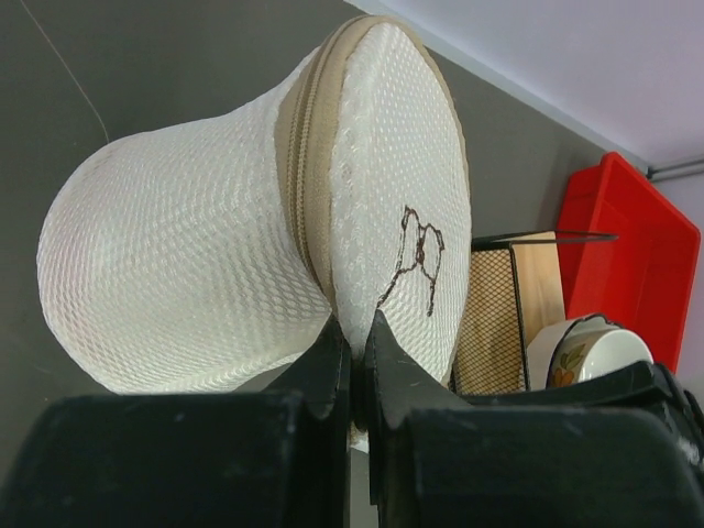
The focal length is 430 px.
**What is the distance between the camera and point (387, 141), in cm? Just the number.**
14.3

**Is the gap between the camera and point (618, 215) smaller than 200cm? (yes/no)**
yes

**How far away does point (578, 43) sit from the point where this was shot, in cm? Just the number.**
58.1

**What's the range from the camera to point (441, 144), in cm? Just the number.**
18.4

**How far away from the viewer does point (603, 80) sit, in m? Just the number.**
0.644

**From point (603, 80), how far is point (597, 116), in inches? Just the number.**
4.0

